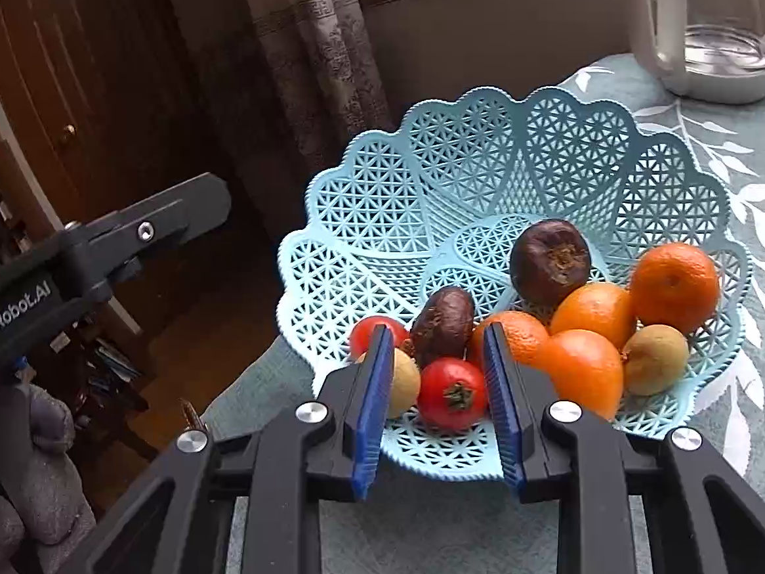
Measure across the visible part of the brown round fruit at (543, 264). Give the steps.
Real size ≈ 4.2 cm
Edge pixels: (514, 287), (582, 236)
Apparent size = sqrt((582 - 514)^2 + (287 - 236)^2) = 85 px
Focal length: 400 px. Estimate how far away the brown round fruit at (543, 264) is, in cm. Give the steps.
Depth = focal length * real size / apparent size = 400 * 4.2 / 85 = 19.8 cm
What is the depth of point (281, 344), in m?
0.23
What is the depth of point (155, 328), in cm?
146.7
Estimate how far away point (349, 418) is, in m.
0.08
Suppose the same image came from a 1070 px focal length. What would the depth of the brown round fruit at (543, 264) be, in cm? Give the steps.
Depth = focal length * real size / apparent size = 1070 * 4.2 / 85 = 52.9 cm
